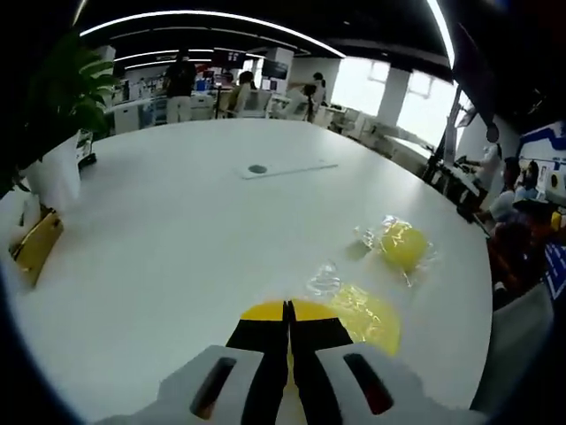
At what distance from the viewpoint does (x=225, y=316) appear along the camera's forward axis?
5.82 inches

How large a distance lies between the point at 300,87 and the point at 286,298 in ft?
10.109

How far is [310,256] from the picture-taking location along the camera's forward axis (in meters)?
0.230

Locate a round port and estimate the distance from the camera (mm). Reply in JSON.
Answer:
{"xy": [257, 168], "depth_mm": 402}

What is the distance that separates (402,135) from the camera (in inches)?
146.49

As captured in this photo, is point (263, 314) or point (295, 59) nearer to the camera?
point (263, 314)

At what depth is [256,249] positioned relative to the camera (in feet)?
0.733

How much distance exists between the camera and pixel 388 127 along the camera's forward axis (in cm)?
391.6

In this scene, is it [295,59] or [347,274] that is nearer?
[347,274]

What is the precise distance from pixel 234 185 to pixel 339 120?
189.85 inches

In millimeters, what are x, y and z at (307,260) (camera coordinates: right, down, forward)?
(25, 59, 224)

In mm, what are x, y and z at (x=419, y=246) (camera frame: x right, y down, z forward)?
(198, 51, 225)

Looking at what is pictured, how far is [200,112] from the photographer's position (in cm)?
233.2

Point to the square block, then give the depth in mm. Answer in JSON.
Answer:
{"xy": [367, 317], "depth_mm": 149}

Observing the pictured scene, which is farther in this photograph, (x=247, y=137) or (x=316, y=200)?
(x=247, y=137)

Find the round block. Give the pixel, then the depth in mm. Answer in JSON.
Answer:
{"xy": [402, 243], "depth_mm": 222}

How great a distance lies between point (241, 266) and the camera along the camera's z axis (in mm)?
199

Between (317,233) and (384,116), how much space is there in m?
5.234

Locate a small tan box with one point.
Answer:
[35,249]

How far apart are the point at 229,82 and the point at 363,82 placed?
148.31 inches

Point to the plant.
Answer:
(53, 116)

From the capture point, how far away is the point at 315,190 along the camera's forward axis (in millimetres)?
370
